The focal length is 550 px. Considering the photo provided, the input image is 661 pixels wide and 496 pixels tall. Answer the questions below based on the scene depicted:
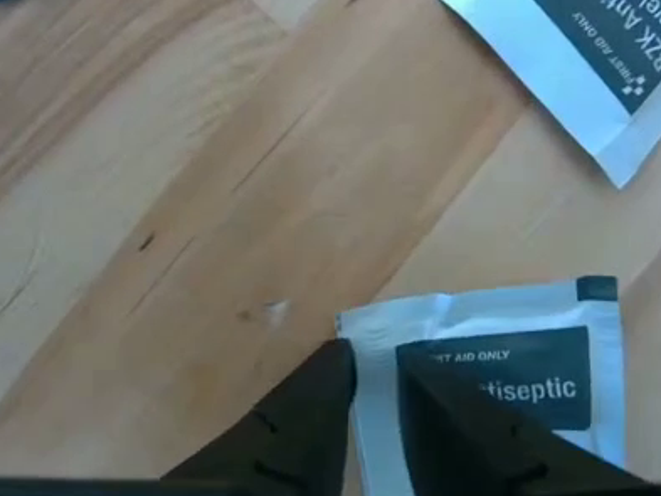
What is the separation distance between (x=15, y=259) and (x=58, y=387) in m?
0.026

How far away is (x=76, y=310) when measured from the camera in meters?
0.104

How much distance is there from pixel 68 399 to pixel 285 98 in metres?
0.073

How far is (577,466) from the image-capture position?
63 millimetres

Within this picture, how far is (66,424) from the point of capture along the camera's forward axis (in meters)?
0.106

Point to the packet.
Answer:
[377,330]

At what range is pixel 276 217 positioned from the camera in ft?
0.349

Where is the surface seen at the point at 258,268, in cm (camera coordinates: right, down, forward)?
(-1.4, 0.4, 10.7)

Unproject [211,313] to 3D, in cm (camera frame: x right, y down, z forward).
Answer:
(-2.4, 1.3, 10.7)

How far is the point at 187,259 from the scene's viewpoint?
105mm

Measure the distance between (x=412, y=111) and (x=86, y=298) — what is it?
0.073m

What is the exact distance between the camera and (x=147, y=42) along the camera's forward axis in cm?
10.0

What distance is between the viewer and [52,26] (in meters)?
0.097

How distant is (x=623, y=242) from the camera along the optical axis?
11.5cm

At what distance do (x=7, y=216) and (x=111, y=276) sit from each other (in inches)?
0.87
